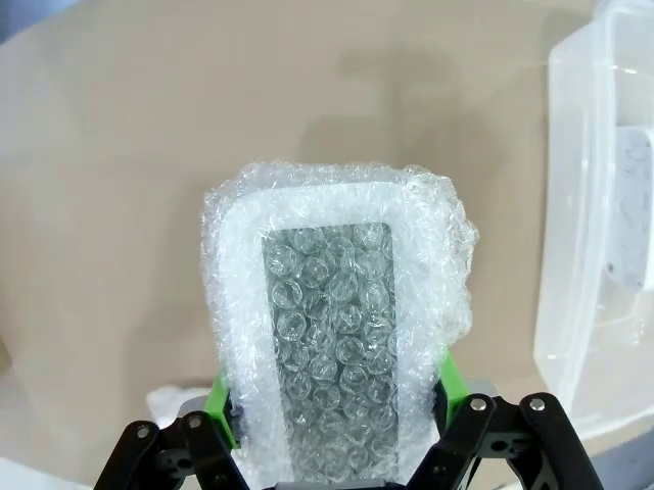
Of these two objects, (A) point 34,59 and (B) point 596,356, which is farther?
(B) point 596,356

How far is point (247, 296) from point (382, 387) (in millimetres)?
52

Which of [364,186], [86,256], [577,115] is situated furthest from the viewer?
[86,256]

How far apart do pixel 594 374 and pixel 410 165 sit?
0.32m

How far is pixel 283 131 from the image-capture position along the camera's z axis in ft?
0.84

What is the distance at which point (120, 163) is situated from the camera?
0.859 feet

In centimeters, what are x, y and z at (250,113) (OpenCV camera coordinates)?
(-5.7, -9.9, 25.2)

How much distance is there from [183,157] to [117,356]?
0.21m

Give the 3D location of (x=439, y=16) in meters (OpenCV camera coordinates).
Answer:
(0.081, -0.172, 0.227)

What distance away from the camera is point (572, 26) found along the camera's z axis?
22.1cm

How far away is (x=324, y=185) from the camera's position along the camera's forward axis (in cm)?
10.5

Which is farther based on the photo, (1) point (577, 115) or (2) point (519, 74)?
(2) point (519, 74)

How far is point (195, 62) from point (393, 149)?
0.529 feet

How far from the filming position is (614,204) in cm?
24.8

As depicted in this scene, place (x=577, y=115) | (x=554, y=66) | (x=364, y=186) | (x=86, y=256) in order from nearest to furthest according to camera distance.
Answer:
1. (x=364, y=186)
2. (x=577, y=115)
3. (x=554, y=66)
4. (x=86, y=256)

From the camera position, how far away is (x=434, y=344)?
4.48 inches

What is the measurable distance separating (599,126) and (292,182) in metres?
0.18

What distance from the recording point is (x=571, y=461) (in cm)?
6.8

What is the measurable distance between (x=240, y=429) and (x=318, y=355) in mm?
38

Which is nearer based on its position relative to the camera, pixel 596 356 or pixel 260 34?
pixel 260 34

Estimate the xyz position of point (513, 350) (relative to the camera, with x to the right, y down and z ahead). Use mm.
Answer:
(173, 95, 314)

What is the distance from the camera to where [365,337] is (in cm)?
11.1

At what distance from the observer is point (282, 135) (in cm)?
25.7
